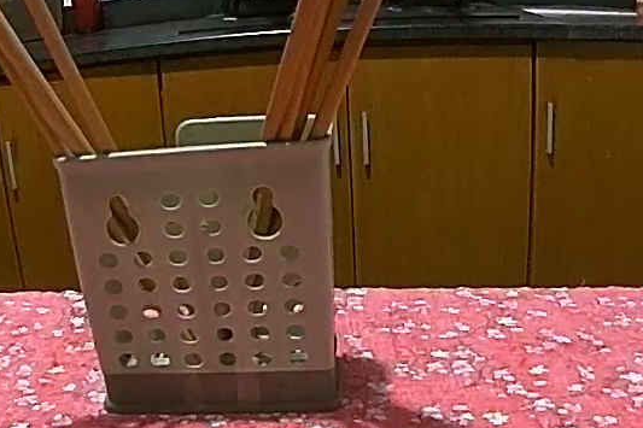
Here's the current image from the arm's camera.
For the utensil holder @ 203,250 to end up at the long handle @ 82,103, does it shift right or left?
Left
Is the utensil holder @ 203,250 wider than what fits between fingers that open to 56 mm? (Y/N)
Y
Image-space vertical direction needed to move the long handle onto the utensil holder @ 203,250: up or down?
Down
